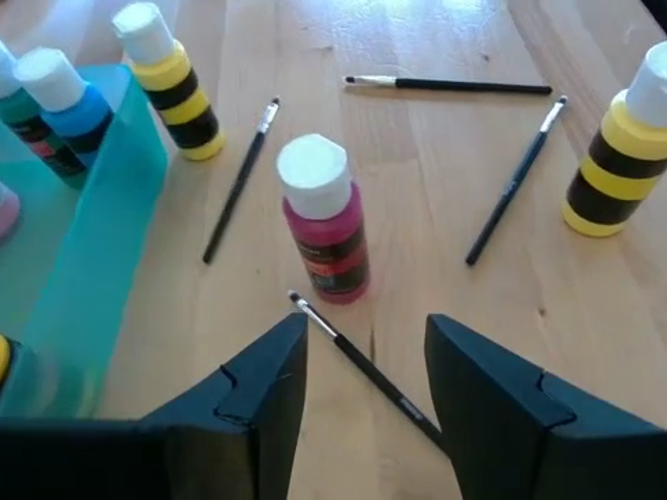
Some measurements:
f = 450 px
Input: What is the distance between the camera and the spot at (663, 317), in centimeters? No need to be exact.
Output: around 22 centimeters
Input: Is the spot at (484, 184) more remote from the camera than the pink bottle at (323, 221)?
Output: yes
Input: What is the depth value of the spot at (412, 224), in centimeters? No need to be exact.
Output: around 27 centimeters
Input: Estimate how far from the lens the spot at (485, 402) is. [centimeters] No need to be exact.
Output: around 7 centimeters
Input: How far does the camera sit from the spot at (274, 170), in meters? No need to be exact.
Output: around 0.30 meters
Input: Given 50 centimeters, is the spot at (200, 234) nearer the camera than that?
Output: yes
